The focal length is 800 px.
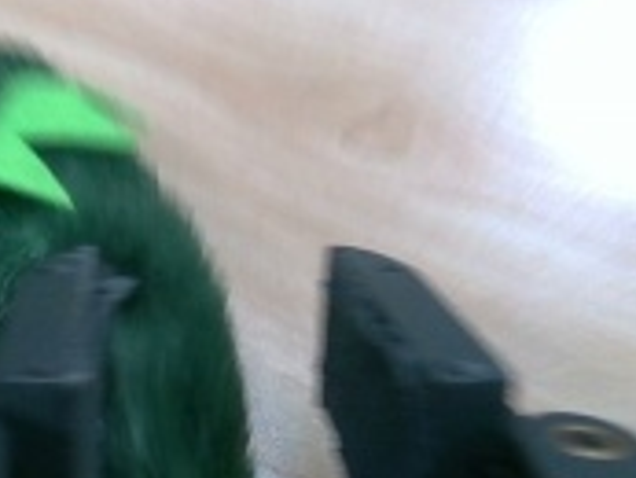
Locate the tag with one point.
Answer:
(23, 141)

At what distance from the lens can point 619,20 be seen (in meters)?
0.21

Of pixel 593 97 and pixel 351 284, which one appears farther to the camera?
pixel 593 97

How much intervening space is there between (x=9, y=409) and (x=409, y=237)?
0.360 feet

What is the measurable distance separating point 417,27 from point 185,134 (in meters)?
0.06

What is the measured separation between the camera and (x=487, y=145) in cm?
18.4

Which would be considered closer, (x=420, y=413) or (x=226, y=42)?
(x=420, y=413)

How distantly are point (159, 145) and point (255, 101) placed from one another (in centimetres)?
2.5

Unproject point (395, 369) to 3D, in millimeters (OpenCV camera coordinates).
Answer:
(7, 13, 82)

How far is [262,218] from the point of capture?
0.547ft

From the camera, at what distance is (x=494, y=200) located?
0.18 metres

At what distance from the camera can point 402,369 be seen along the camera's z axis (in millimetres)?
81

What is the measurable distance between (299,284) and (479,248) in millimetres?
37

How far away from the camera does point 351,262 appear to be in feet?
0.34

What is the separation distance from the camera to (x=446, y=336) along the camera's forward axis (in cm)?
8.6

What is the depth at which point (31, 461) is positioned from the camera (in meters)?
0.07

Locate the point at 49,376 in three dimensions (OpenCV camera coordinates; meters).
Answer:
(-0.025, 0.013, 0.072)
